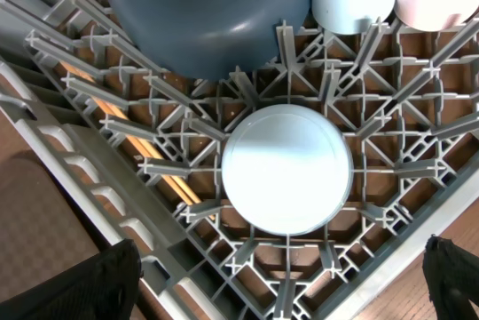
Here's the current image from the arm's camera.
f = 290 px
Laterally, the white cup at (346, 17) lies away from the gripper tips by two inches to the right.
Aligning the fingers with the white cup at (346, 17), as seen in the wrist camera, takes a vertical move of three inches up.
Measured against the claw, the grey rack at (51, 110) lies left.
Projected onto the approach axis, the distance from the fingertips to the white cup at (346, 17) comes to eight inches.
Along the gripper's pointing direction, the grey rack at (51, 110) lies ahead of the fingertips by eight inches.
